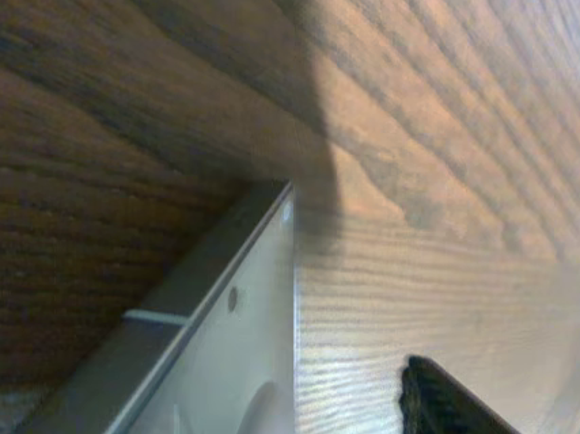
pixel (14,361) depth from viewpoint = 0.072 metres.
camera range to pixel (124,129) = 0.073 metres.
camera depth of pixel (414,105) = 0.123 metres.
